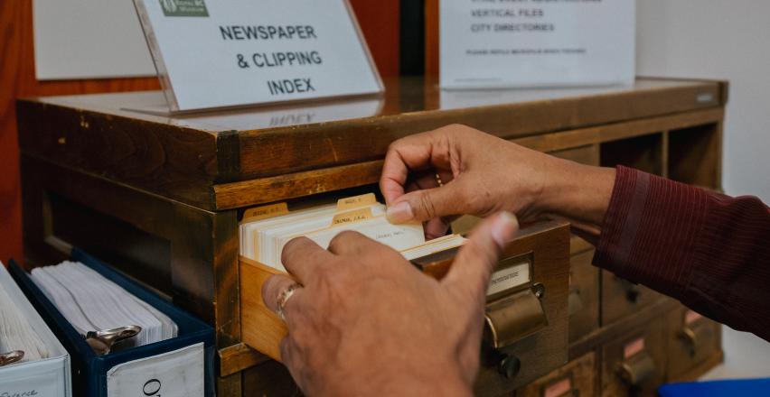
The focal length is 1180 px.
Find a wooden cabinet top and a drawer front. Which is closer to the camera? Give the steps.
Wooden cabinet top: at (310, 132), depth ≈ 110.2 cm
Drawer front: at (583, 296), depth ≈ 146.0 cm
Compare the depths: 110.2 < 146.0
Closer to the camera: wooden cabinet top
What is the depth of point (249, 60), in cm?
127.6
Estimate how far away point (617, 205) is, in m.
1.244
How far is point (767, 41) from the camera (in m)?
1.702
